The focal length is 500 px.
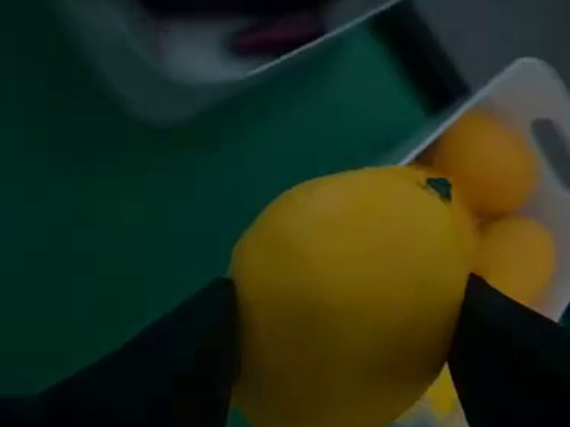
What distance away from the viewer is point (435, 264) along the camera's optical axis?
90 mm

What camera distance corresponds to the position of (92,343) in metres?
0.224

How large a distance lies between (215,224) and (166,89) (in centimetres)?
8.0

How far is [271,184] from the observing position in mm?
282

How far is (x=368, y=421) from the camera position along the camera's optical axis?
0.098 metres

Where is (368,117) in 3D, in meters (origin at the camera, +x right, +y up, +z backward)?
(0.054, 0.063, -0.323)

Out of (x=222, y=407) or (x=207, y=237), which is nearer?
(x=222, y=407)

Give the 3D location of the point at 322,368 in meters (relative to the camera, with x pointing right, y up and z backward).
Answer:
(0.007, -0.028, -0.090)

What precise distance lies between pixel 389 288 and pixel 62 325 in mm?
181

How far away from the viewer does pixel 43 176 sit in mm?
229

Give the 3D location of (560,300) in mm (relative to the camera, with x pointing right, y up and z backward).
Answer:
(160, -51, -284)

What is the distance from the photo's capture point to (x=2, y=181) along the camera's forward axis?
22.2 cm

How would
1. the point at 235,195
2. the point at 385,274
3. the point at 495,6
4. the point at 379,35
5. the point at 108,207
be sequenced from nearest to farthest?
1. the point at 385,274
2. the point at 108,207
3. the point at 235,195
4. the point at 379,35
5. the point at 495,6

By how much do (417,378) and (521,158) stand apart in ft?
0.811

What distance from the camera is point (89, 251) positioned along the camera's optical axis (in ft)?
0.760

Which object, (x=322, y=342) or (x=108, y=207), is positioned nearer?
(x=322, y=342)

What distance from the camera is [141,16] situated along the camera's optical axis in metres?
0.252

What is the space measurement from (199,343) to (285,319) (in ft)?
0.062

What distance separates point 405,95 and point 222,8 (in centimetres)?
14.2

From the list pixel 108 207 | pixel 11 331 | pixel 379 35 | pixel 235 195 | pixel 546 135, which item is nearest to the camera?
pixel 11 331

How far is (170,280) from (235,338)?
0.514 feet

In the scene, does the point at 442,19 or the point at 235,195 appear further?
the point at 442,19

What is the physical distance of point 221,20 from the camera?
275mm
